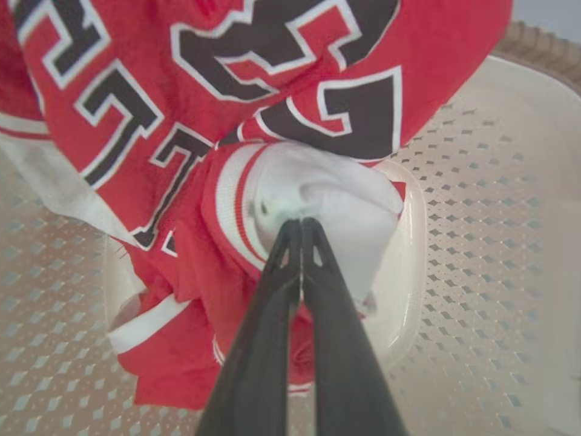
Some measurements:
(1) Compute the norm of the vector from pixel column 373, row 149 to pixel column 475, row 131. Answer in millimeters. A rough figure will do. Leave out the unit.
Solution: 67
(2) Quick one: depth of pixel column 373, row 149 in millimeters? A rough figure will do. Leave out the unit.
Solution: 129
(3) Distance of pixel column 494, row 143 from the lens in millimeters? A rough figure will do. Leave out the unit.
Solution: 150
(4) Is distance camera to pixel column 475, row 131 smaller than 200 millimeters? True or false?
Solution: true
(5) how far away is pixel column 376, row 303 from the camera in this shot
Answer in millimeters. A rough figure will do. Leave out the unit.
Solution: 263
